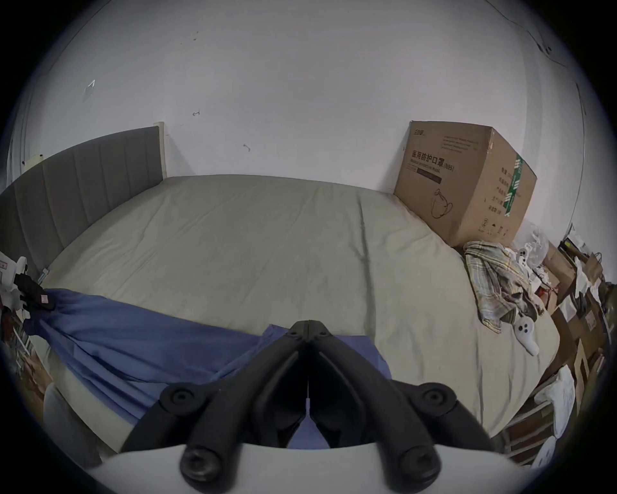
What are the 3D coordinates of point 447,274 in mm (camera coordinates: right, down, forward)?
(394, 77, 415)

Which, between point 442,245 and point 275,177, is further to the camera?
point 275,177

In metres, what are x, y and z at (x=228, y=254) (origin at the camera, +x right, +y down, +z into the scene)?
(-0.171, 0.016, 0.371)

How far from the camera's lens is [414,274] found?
1.312ft

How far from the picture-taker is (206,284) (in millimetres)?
294

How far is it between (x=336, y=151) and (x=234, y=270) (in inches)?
34.78

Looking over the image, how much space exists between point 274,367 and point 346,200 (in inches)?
30.45

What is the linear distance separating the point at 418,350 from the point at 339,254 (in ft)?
0.884

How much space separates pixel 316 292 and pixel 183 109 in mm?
1230

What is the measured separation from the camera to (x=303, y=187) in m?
0.849

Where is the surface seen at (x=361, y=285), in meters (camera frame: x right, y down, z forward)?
(0.106, 0.076, 0.347)

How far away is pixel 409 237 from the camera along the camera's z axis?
1.848ft

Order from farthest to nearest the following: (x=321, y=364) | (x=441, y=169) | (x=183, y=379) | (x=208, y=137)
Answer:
(x=208, y=137)
(x=441, y=169)
(x=183, y=379)
(x=321, y=364)

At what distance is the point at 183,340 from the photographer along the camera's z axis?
0.619ft

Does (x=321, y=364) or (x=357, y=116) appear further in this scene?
(x=357, y=116)

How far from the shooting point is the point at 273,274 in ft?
1.125

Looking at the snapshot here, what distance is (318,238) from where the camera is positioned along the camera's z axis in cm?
47.3

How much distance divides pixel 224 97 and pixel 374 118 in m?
0.845

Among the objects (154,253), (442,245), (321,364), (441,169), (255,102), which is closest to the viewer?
(321,364)

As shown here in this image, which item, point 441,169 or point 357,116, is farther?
point 357,116

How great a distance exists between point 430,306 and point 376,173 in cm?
90.7

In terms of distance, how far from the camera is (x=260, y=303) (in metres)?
0.283

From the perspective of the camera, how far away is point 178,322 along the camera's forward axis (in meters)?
0.214
